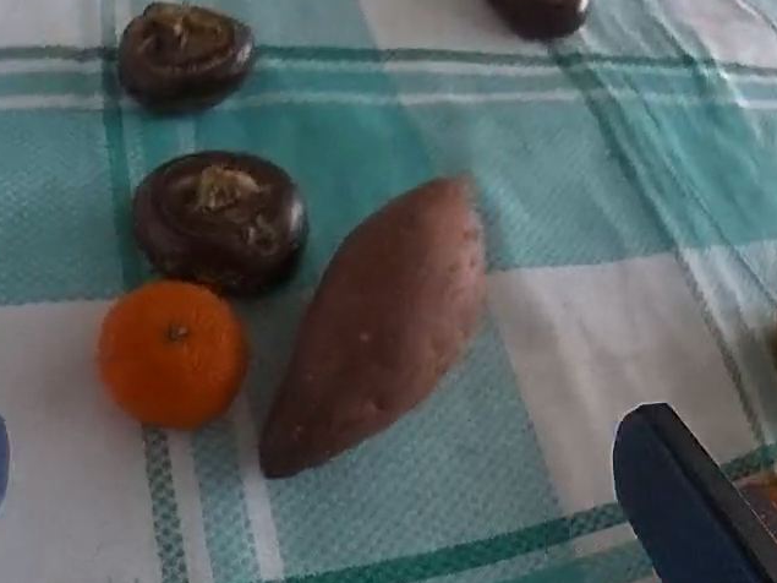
For the bright orange located at (x=173, y=353) to be kept by the crop, which half of the frame should be trimmed off, left or right?
=> right
Suppose the frame were flipped horizontally; would the sweet potato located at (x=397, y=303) then be leftward of the bright orange located at (x=173, y=353)?
=> yes
